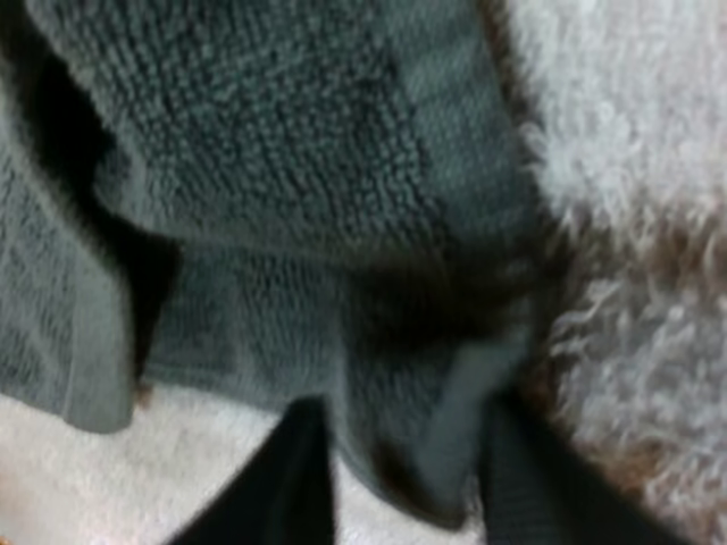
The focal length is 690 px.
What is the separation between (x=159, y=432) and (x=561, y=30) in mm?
167

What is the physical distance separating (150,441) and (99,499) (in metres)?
0.062

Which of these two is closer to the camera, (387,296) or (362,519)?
(387,296)

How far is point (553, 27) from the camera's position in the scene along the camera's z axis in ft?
0.306

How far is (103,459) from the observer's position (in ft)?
0.801

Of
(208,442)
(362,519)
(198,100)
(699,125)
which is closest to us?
(699,125)

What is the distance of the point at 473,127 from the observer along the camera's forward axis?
103 mm

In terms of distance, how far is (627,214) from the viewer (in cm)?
9.7

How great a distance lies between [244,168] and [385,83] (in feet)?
0.093

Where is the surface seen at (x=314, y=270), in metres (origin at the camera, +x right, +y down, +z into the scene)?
(-0.011, -0.002, 0.131)

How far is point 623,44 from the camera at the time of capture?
8.9cm

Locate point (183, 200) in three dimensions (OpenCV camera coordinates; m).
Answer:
(-0.032, -0.014, 0.119)

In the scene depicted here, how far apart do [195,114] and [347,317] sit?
0.045 metres

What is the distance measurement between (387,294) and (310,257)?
1.6 centimetres

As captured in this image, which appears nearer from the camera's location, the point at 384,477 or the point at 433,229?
the point at 433,229

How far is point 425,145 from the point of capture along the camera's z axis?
0.347ft

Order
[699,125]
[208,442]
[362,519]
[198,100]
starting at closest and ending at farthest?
[699,125], [198,100], [362,519], [208,442]

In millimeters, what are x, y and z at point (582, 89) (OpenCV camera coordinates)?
(28, -26, 94)

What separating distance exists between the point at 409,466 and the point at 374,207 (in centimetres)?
5.3

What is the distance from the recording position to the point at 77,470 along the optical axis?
26.2 centimetres

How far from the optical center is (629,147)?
0.306 feet

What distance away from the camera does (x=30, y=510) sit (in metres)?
0.314

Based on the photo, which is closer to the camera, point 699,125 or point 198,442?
point 699,125
